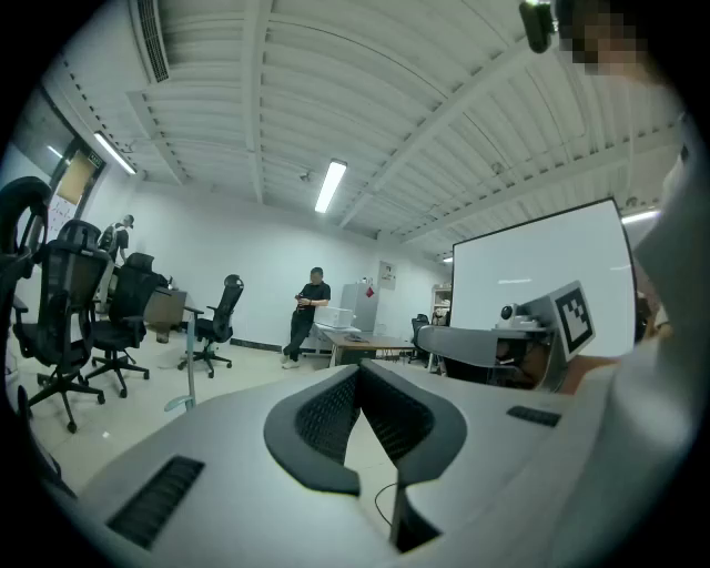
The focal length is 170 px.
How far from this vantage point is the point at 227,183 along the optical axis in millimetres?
2388

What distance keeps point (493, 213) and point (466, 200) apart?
24.56 inches

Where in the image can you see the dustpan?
(179, 404)

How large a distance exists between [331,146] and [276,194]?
1.608 metres

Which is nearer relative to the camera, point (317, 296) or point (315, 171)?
point (315, 171)

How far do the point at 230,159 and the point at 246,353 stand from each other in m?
3.032

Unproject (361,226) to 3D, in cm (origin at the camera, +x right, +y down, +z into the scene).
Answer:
(7.3, -121.2, 364.6)

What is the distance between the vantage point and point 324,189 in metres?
1.958

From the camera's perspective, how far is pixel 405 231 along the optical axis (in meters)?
3.586

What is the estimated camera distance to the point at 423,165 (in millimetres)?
1771

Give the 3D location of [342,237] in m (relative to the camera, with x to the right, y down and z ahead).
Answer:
(-0.324, -0.893, 3.404)

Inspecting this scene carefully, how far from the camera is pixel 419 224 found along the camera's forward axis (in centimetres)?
319.1

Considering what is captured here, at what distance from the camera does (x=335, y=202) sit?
285.6 cm

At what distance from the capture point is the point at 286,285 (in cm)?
287.5

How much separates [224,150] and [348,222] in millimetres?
2581

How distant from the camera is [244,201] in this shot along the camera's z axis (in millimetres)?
2652

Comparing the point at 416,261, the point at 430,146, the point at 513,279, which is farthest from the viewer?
the point at 416,261

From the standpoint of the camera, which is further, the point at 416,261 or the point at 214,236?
the point at 416,261
